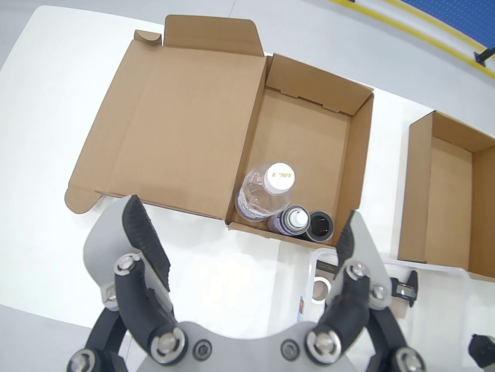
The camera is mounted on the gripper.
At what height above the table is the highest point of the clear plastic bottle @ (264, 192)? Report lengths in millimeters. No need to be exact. 185 mm.
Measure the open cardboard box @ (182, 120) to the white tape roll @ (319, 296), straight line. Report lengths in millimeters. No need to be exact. 403 mm.
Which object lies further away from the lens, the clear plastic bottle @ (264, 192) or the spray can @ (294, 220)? The spray can.
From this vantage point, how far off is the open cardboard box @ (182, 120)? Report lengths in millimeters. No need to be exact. 351 mm.
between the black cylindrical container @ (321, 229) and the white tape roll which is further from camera The white tape roll.
